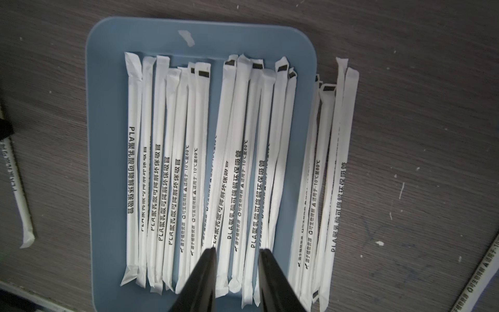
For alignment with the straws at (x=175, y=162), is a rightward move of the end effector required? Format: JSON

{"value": false}

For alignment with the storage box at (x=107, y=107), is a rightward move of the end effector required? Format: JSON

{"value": false}

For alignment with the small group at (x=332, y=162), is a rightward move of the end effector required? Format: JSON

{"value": true}

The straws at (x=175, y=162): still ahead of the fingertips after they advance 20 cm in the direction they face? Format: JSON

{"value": false}

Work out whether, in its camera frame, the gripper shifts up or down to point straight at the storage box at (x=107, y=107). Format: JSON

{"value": "up"}

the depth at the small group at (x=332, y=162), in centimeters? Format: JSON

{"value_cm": 17.3}

